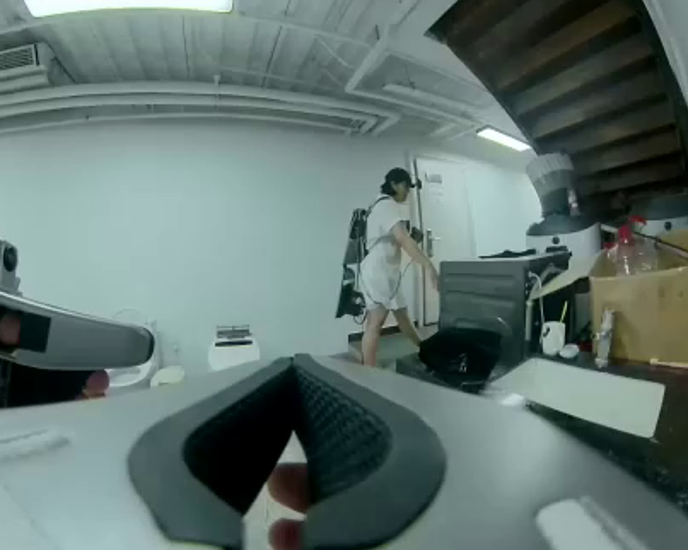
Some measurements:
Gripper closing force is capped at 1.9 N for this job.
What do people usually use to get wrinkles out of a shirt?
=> An iron
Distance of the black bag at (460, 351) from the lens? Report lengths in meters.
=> 0.79 m
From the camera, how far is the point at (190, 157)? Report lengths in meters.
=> 1.89 m
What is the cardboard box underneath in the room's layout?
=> The cardboard box is under the sloping staircase on the right.
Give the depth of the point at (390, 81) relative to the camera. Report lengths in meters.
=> 1.93 m
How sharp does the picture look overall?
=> Somewhat soft and blurry
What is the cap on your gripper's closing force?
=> The closing force is capped at 1.9 N.
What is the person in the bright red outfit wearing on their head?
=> The person's outfit is white, not red, and they have a dark cap on.
